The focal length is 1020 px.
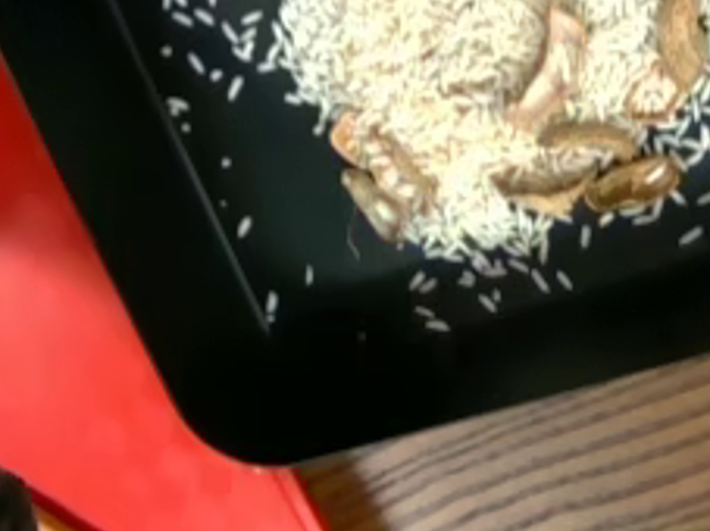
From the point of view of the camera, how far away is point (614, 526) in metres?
0.30

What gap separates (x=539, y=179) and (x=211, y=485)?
5.91 inches

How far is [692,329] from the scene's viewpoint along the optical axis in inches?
9.72

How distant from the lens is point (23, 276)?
33.2cm

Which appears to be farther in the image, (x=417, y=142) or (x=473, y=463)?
(x=473, y=463)

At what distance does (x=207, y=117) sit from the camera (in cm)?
29.2

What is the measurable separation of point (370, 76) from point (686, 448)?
13.9cm

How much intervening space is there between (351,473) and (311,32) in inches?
5.41

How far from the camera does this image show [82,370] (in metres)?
0.34

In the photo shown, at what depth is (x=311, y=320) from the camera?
1.008ft

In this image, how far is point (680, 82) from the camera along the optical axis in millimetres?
242

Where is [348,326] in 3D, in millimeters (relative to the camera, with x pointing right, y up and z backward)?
(0, -17, -304)

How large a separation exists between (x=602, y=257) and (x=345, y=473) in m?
0.11

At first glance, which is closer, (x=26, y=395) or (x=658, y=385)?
(x=658, y=385)

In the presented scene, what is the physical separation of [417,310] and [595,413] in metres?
0.06

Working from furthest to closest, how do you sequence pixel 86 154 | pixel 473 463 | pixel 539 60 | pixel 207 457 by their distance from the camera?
pixel 207 457 → pixel 473 463 → pixel 86 154 → pixel 539 60

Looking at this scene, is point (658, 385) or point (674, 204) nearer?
point (674, 204)

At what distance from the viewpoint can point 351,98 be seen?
272 mm

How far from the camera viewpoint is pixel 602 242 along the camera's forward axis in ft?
0.89

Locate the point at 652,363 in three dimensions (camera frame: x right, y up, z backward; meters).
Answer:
(0.073, -0.024, -0.243)

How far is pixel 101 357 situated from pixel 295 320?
0.218ft

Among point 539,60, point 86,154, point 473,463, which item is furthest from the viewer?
point 473,463

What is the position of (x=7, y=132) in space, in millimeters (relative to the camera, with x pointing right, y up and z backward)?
(-100, 40, -314)
